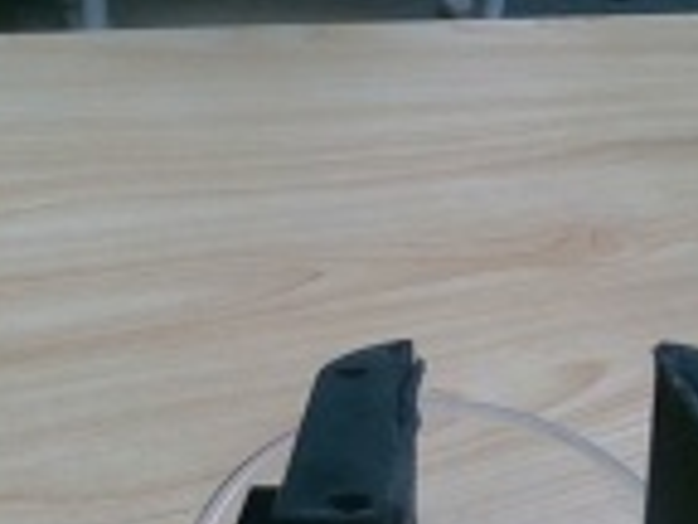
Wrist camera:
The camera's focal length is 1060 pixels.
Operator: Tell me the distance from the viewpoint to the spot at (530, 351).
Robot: ~31.0 centimeters
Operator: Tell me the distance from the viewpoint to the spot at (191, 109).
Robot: ~40.4 centimeters
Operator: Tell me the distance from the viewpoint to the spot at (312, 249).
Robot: ~33.9 centimeters
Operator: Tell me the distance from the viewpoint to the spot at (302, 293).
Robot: ~32.0 centimeters
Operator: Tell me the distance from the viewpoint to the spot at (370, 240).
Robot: ~34.8 centimeters
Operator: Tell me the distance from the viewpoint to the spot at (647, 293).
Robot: ~34.2 centimeters
